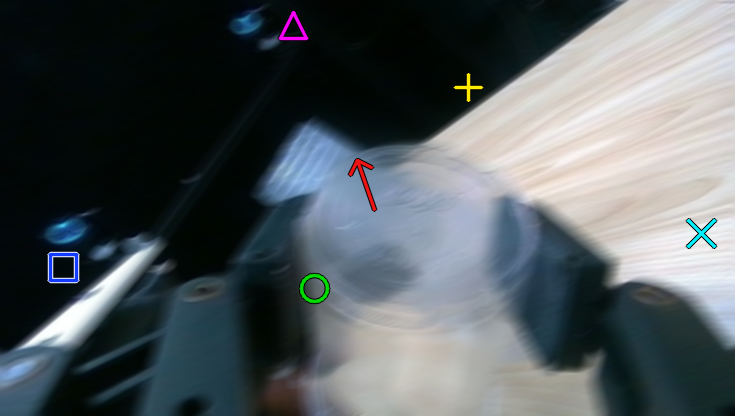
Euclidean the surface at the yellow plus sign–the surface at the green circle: 160 cm
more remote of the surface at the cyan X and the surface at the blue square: the surface at the blue square
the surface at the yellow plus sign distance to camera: 154 cm
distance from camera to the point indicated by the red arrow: 11 cm
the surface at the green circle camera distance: 8 cm
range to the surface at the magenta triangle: 133 cm
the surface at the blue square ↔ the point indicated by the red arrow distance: 129 cm
